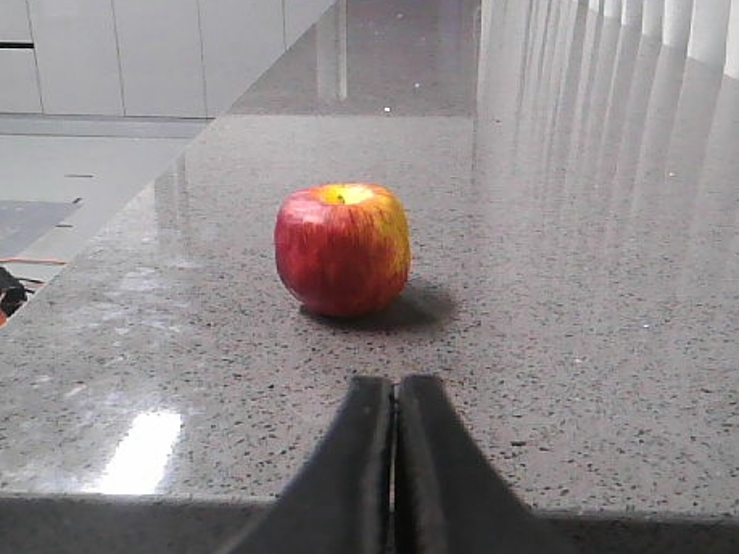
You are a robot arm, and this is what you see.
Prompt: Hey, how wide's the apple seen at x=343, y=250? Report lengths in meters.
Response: Around 0.069 meters, I'd say.

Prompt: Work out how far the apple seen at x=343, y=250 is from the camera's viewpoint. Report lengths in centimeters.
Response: About 38.9 centimeters.

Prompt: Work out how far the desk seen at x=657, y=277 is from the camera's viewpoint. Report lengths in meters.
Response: 0.480 meters from the camera.

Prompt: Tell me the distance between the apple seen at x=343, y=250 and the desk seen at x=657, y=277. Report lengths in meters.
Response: 0.205 meters or so.

